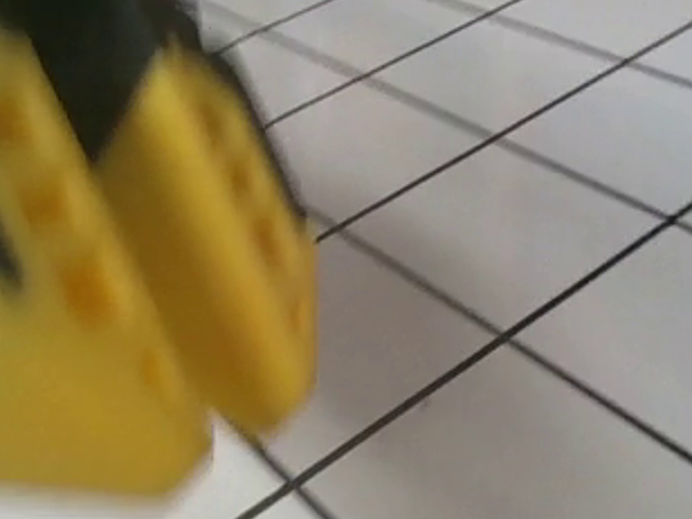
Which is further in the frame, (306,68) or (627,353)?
(306,68)

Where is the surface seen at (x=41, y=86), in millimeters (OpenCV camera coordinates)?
(-42, -24, 121)

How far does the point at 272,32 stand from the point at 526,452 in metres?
0.362

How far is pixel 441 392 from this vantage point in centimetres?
31.8

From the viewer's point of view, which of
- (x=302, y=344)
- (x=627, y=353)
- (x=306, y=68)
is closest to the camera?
(x=302, y=344)

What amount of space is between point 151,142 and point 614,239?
27.0cm

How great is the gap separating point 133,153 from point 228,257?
0.025 metres

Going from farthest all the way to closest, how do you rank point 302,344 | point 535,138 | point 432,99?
point 432,99 → point 535,138 → point 302,344

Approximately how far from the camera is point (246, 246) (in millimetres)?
143

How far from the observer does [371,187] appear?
42.4 centimetres

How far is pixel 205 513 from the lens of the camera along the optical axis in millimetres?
284

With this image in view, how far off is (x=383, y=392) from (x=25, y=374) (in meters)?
0.228

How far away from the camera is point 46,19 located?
152 millimetres

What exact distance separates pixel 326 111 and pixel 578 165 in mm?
138

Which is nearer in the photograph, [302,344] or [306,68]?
[302,344]

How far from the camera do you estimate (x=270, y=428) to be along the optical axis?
0.144m

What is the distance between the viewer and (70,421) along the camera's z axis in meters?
0.106

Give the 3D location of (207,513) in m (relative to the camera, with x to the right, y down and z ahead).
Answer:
(-0.045, 0.083, 0.284)

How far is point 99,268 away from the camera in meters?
0.115

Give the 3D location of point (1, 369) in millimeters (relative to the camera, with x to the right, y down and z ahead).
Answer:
(-40, 13, 100)

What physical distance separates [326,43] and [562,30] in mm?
137

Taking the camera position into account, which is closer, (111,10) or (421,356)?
(111,10)

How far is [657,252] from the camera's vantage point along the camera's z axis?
36.8 cm
